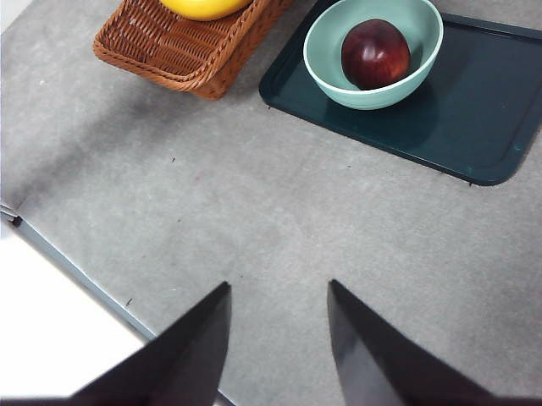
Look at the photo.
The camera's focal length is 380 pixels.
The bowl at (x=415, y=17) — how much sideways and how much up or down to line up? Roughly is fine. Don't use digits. Thirteen centimetres right, then ten centimetres up
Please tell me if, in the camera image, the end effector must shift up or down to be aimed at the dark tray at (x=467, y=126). Up
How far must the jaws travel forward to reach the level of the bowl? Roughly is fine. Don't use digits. Twenty-nine centimetres
